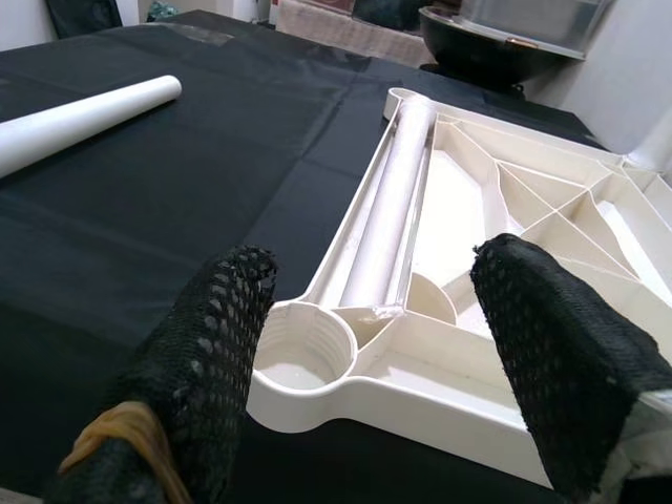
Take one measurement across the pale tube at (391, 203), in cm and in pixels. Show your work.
True span ≈ 2.8 cm
Opposite edges: (374, 198), (408, 209)
Span in pixels = sqrt((408 - 374)^2 + (209 - 198)^2) = 36 px
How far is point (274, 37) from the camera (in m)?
0.816
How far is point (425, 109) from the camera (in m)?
0.499
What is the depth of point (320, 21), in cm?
126.1
